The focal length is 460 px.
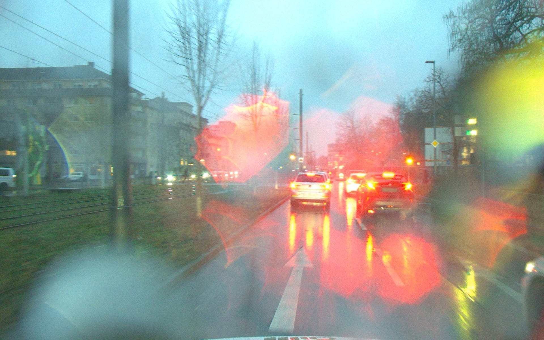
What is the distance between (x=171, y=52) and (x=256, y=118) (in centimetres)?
1085

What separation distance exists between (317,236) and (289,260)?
11.1 metres

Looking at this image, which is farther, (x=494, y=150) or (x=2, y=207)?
(x=494, y=150)

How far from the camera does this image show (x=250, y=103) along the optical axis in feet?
74.2

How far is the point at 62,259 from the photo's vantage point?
7.14 m

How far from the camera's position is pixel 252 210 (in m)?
15.7

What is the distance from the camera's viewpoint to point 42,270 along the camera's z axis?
6481 mm

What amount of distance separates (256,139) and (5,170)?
29.0m

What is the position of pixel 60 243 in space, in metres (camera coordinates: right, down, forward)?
(-4.10, 1.38, 8.68)

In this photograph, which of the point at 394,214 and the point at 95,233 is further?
the point at 394,214

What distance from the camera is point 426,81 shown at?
23.6 meters

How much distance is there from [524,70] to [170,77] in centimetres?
1769

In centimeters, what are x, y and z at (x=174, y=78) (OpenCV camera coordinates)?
(-282, -235, 1270)

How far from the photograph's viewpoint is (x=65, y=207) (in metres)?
17.5

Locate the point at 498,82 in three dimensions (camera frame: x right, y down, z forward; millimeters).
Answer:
(10946, -3969, 22547)

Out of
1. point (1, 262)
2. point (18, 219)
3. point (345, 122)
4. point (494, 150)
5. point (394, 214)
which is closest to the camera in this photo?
point (1, 262)

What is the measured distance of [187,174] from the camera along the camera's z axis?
5107 centimetres

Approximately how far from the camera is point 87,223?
11.7 meters

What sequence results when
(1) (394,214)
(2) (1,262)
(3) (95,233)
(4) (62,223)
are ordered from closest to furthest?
(2) (1,262) < (3) (95,233) < (4) (62,223) < (1) (394,214)

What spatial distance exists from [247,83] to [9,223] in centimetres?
1349

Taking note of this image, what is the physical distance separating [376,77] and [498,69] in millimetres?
5854

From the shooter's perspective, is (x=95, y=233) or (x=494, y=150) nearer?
(x=95, y=233)

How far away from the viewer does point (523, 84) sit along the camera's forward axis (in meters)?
22.2
